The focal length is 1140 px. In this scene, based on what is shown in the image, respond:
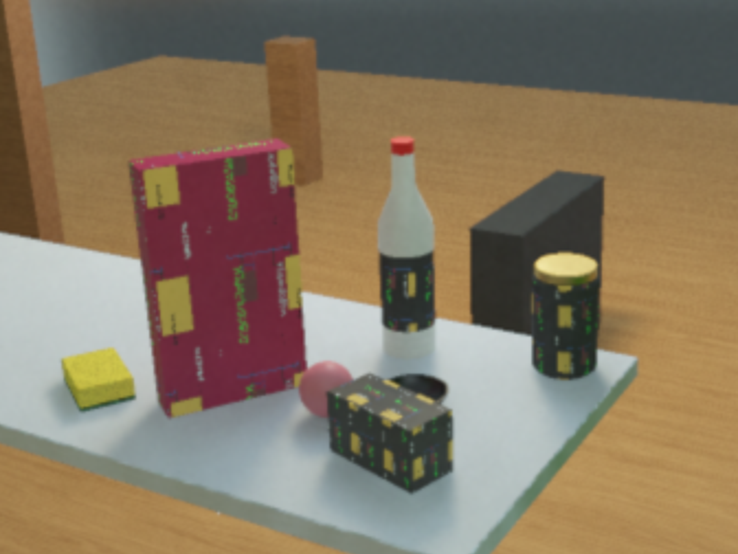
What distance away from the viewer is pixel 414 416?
125.6 centimetres

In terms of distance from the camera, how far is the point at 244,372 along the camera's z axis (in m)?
1.471

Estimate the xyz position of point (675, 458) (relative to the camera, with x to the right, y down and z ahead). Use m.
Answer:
(0.690, 0.409, 2.539)

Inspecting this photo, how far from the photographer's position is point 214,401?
146.6 cm

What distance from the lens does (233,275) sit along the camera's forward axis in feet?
4.664

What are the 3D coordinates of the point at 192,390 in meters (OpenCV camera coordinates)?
(-0.222, 0.143, 1.448)

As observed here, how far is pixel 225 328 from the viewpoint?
1.440 m

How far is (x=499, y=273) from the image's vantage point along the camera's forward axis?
269.5 cm

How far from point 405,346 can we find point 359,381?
0.237 metres

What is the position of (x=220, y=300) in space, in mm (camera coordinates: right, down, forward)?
(-183, 29, 1425)

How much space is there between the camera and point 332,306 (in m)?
1.763

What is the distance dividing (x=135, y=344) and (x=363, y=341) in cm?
33.1

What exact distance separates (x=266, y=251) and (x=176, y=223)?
12.2cm

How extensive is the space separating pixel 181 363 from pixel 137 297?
1.416 ft

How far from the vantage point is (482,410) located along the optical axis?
1.428 metres

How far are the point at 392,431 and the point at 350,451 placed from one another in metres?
0.091

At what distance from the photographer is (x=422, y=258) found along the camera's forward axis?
5.016 feet
